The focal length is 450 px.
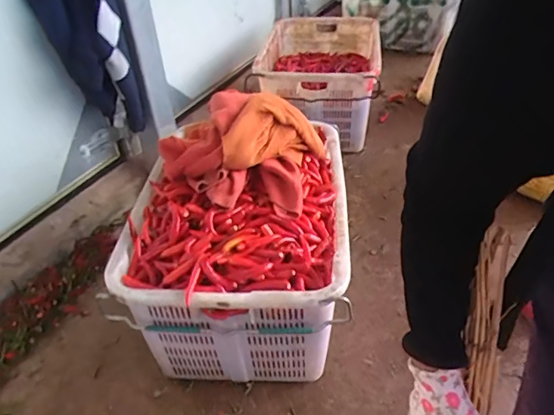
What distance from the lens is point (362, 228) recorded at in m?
1.519

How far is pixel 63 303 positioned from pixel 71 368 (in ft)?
0.645

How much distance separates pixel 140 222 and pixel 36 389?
491 mm

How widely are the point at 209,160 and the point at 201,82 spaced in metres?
1.083

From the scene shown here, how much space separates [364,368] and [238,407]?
31.6 centimetres

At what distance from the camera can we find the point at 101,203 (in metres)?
1.513

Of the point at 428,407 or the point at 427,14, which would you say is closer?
the point at 428,407

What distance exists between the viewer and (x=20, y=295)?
4.043ft

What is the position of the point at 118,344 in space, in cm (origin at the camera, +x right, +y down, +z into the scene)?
(-41.1, 35.4, 117.3)

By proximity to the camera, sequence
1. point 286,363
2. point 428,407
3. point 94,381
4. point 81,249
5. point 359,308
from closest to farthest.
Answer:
point 428,407
point 286,363
point 94,381
point 359,308
point 81,249

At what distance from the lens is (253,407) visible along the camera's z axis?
1.043 metres

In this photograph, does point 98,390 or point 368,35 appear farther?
point 368,35

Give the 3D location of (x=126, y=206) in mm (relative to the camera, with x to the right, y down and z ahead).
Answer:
(-534, -4, 1602)

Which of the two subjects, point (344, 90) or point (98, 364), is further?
point (344, 90)

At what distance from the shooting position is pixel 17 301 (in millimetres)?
1219

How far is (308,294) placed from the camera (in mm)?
818

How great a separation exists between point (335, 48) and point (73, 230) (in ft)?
4.978

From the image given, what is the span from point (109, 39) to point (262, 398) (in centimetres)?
96.9

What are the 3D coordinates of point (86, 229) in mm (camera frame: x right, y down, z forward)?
(-612, 69, 1457)

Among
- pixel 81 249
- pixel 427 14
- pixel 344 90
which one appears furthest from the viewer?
pixel 427 14

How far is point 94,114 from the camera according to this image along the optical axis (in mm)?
1352

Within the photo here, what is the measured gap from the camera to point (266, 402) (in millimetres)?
1051

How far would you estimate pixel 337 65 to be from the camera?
6.893ft
